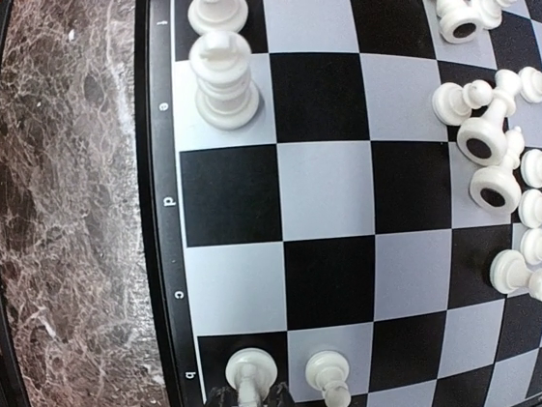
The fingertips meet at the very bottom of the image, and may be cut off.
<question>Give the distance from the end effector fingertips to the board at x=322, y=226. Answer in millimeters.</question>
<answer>60 millimeters</answer>
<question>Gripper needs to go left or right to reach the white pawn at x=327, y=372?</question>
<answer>right</answer>
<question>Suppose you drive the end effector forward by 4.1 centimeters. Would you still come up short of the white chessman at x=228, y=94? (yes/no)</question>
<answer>no</answer>
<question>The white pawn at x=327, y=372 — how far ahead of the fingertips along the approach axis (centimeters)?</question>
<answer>1.3 centimeters</answer>
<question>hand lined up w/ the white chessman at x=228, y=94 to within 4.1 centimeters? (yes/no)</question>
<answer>no</answer>
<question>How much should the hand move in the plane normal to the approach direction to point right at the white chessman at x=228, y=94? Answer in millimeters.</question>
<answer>left: 5 millimeters; up: 85 millimeters</answer>
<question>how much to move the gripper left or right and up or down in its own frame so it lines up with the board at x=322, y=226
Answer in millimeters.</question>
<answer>right: 24 millimeters; up: 43 millimeters</answer>
